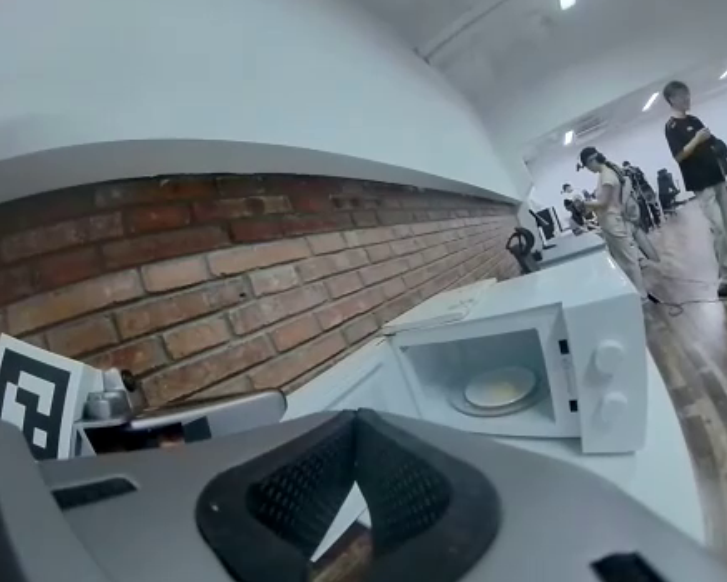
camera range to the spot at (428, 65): 170 centimetres
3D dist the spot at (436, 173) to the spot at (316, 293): 71 centimetres
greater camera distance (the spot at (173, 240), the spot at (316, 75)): the spot at (316, 75)
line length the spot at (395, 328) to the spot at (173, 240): 47 centimetres
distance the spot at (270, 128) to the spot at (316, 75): 33 centimetres
